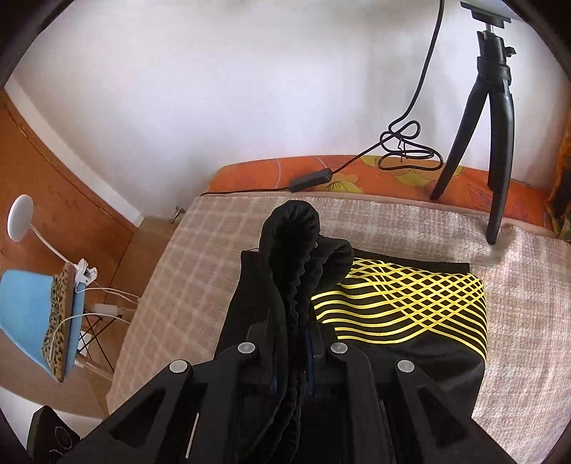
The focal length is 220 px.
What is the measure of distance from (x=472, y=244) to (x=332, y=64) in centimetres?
25.9

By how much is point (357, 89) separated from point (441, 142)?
0.132 meters

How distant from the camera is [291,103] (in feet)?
0.883

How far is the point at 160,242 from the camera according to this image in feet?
3.606

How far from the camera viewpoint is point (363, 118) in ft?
0.812

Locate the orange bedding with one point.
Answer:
[320,164]

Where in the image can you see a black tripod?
(495, 143)

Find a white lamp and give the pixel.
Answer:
[21,217]

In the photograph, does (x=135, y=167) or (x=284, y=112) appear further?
(x=135, y=167)

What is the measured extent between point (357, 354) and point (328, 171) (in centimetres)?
25.5

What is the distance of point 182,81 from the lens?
269 mm

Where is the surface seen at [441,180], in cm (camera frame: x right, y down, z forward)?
(17.3, -7.7, 19.5)

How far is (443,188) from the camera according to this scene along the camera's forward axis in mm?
202

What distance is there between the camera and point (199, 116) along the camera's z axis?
13.51 inches

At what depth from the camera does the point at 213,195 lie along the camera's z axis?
1.340 feet

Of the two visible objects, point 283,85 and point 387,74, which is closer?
point 387,74

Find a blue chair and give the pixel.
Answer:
(28, 313)

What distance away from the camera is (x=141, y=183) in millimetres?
782

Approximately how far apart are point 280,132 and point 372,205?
0.657ft

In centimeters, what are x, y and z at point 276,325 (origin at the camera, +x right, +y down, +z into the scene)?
(-0.5, 3.4, 9.2)

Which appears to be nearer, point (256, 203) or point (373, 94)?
point (373, 94)

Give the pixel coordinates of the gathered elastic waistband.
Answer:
(295, 228)
